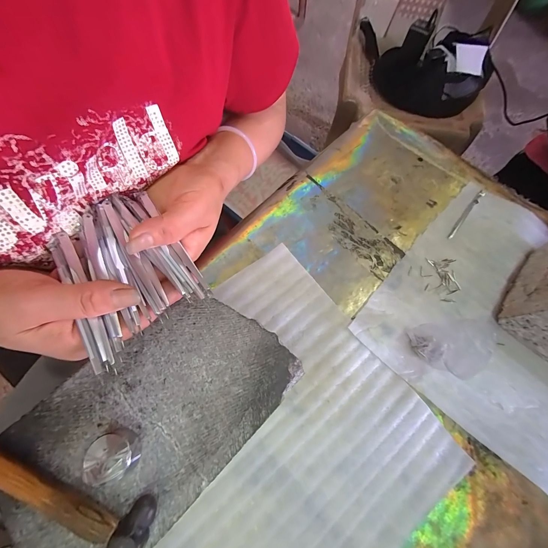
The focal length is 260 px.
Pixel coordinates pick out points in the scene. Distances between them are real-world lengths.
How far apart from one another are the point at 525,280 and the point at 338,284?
0.773 feet

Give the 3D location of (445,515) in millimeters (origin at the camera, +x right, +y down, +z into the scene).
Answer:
(170, 240, 257)

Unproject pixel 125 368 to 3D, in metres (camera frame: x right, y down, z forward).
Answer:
(-0.136, 0.087, 0.237)

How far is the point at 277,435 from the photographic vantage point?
0.886 ft

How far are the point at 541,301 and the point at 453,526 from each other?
246 mm

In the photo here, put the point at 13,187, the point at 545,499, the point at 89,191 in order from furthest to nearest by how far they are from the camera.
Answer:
the point at 545,499 > the point at 89,191 > the point at 13,187

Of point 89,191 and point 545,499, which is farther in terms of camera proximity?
point 545,499

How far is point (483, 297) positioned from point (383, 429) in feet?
0.71

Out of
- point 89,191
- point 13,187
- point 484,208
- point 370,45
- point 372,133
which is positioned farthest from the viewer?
point 370,45

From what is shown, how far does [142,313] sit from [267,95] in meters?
0.26

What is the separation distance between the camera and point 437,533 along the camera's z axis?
0.25 meters

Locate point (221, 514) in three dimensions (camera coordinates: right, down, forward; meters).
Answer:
(-0.050, 0.230, 0.247)

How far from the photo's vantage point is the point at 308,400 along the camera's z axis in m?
0.28

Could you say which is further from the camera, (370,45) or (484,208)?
(370,45)

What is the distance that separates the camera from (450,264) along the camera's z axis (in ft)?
1.16

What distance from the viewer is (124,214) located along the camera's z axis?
207 mm

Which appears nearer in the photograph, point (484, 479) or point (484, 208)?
point (484, 479)

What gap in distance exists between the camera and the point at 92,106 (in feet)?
0.53

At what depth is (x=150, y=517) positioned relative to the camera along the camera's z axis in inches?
7.52

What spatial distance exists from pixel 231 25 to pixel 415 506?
1.526 ft

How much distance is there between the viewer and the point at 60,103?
6.01 inches

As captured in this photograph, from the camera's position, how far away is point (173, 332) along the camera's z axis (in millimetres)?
250

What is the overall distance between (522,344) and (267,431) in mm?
325
